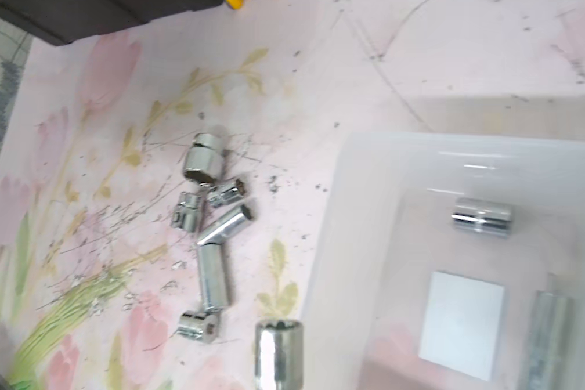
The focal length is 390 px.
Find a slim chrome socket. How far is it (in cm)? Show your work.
Location: (234, 221)
Endpoints: (200, 244), (250, 209)
Size in the image = sqrt((250 - 200)^2 + (244 - 209)^2) = 61 px
Physical size ≈ 4.9 cm
Distance = focal length * physical size / size in the image = 390 * 4.9 / 61 = 31.3 cm
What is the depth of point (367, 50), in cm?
27.6
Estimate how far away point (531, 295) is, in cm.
19.4
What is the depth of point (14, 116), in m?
0.600
